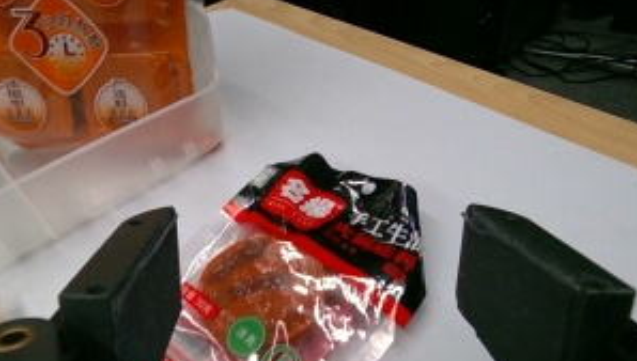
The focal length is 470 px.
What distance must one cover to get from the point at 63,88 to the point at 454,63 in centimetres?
32.3

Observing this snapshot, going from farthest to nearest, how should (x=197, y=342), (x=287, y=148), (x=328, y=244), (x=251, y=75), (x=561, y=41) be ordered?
(x=561, y=41) → (x=251, y=75) → (x=287, y=148) → (x=328, y=244) → (x=197, y=342)

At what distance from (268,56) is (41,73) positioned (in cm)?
20.2

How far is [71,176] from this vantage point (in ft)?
0.822

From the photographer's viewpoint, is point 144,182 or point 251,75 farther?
point 251,75

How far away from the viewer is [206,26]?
0.950ft

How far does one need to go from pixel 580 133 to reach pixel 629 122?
3.7 cm

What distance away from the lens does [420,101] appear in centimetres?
35.3

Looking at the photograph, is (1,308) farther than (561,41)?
No

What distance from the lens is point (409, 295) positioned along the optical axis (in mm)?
209

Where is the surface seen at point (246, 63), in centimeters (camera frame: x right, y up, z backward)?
(-6.6, 10.7, -42.8)

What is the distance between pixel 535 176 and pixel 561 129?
0.273 ft

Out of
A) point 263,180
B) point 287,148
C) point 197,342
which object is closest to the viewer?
point 197,342

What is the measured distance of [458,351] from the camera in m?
0.202

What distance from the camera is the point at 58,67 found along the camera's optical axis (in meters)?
0.284

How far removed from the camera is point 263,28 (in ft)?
1.583

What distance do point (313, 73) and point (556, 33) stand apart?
6.034ft

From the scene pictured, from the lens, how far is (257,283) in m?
0.208

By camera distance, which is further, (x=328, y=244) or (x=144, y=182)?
(x=144, y=182)

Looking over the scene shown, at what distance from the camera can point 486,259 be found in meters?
0.090

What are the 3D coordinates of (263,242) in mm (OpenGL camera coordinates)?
(-27, -31, -225)

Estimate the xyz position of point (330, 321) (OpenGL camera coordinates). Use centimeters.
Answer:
(0.5, -6.1, -19.8)

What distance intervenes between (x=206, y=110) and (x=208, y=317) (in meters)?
0.146
